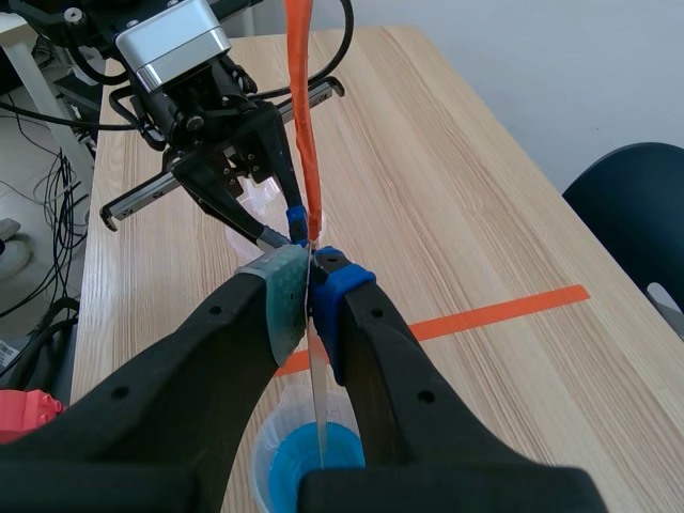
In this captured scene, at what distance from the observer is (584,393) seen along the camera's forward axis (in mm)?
396

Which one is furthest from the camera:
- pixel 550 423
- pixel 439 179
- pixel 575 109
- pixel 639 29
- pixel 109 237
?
pixel 575 109

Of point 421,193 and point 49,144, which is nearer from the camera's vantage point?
point 421,193

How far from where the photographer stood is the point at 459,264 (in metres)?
0.488

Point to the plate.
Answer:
(319, 407)

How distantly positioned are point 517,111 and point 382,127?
591mm

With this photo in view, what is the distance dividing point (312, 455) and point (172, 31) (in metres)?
0.268

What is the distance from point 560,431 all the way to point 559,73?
85.5cm

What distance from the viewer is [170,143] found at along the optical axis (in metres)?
0.238

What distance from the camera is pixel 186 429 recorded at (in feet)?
0.235

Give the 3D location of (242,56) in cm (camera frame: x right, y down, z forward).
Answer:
(-19.6, -36.4, 76.3)

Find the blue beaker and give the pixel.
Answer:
(314, 460)

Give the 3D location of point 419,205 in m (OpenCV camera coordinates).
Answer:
(0.092, -0.063, 0.546)

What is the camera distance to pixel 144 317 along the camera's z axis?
434 mm

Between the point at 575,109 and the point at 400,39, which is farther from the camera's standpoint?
the point at 575,109

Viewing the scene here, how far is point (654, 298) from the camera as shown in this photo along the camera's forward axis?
20.55 inches

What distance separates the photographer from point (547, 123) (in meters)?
1.030

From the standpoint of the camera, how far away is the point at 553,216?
1.773ft
